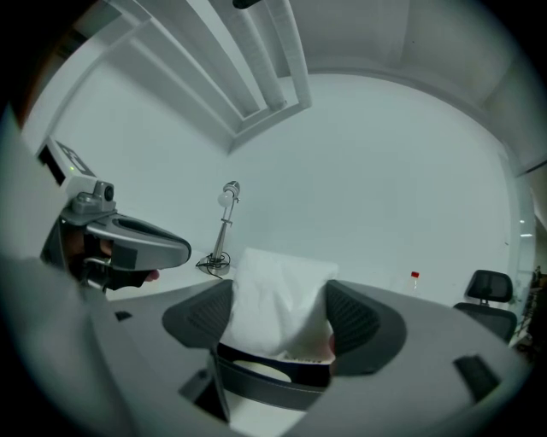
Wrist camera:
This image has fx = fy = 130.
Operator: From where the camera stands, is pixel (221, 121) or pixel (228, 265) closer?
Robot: Pixel (228, 265).
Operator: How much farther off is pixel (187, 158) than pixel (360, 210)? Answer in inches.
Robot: Approx. 3.5 inches.
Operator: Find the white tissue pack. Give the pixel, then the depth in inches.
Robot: (278, 300), 3.2 inches
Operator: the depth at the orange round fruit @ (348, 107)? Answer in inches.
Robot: Not visible.
